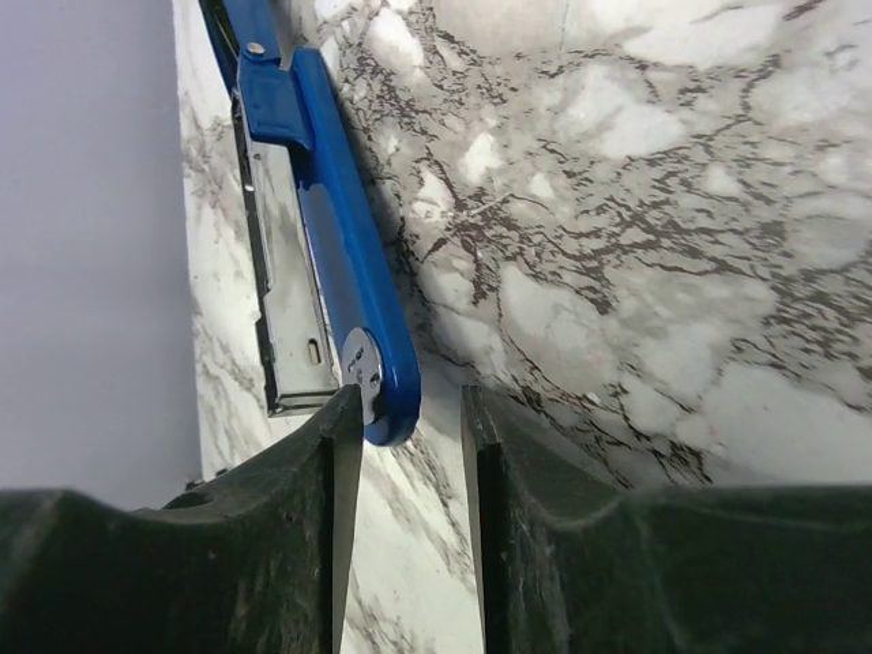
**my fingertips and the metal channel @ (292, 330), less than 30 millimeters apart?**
no

